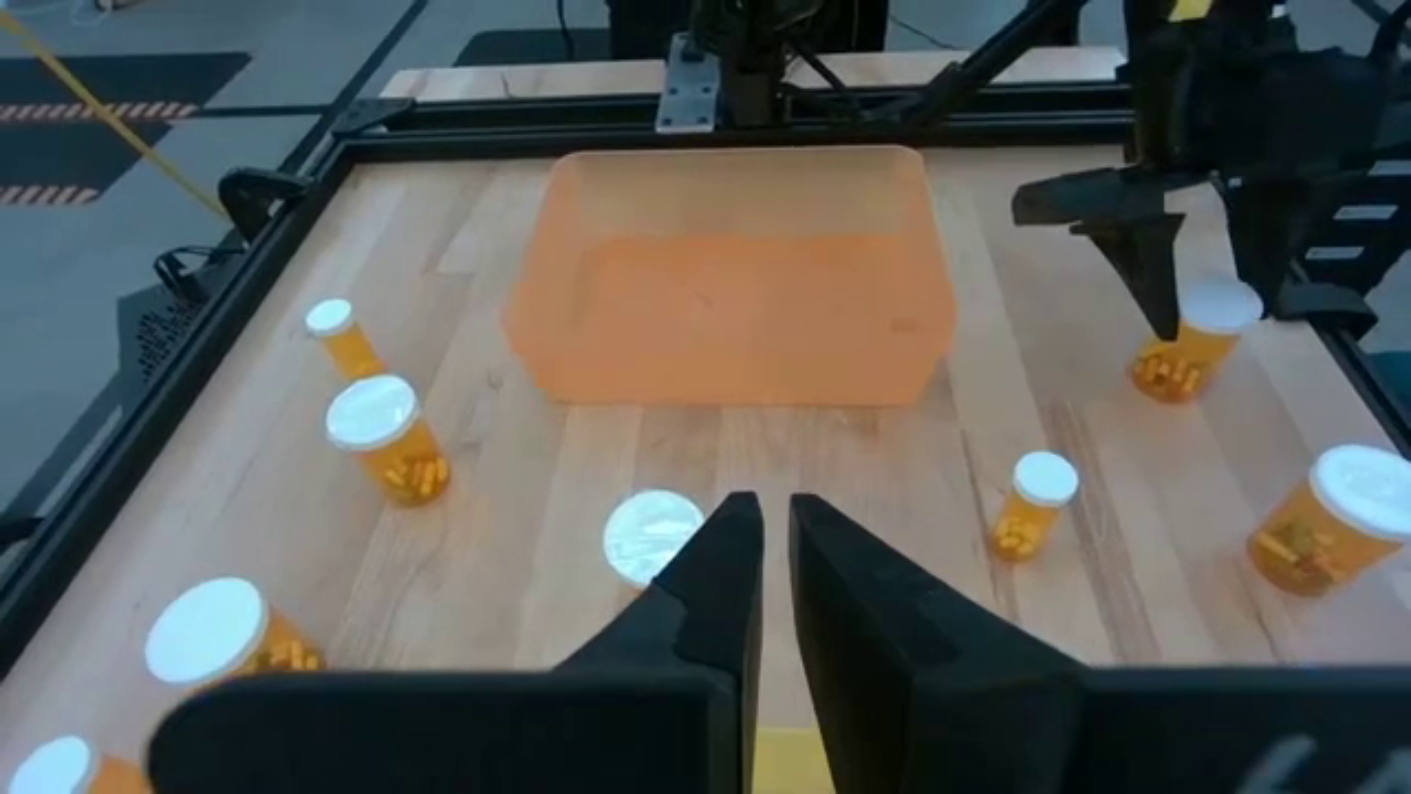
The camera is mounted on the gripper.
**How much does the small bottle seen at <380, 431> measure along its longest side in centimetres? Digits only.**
7.3

